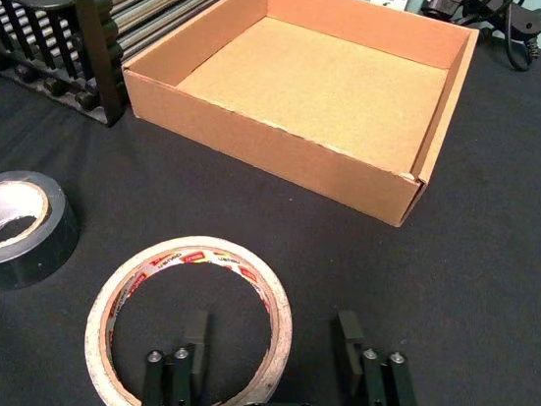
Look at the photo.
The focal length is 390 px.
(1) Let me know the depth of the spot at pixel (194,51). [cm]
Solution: 31.2
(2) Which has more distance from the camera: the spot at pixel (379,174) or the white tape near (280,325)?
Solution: spot at pixel (379,174)
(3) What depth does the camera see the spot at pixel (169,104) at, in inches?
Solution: 10.0
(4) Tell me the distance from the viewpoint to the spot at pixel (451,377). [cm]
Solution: 17.5
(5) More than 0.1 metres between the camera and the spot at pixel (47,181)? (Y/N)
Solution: Y.
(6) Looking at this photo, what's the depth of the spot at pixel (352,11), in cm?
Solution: 35.1
